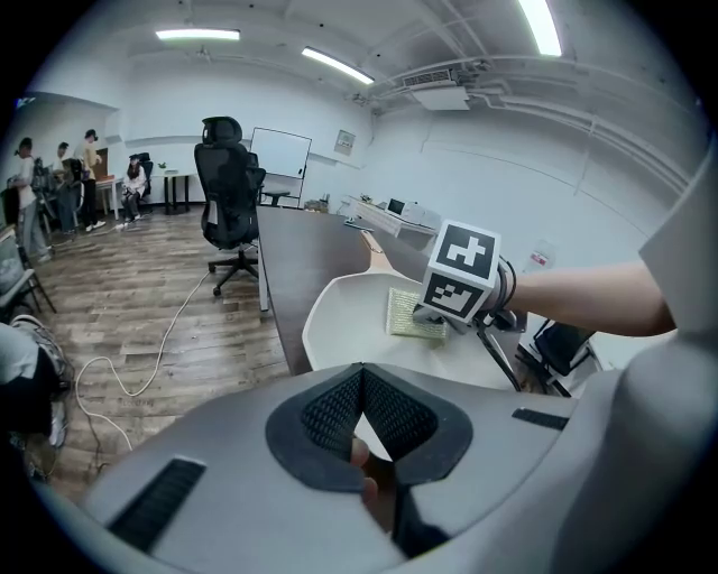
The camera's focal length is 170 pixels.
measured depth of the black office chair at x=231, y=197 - 35.2in
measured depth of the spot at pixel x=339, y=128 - 133.1in
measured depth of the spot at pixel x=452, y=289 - 6.0in
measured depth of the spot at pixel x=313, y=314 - 7.3in
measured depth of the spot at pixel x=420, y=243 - 114.2in
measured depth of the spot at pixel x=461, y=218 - 93.9in
